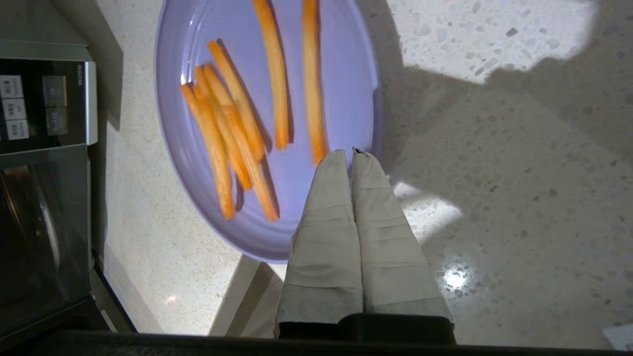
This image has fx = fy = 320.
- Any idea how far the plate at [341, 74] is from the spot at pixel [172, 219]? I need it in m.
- 0.275 metres
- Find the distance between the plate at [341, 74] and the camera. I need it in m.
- 0.177 metres
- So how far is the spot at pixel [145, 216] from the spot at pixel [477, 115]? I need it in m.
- 0.400 metres
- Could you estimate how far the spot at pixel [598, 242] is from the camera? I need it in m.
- 0.130 metres
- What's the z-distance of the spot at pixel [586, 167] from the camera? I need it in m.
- 0.125 metres
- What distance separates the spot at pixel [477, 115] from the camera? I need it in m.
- 0.143 metres
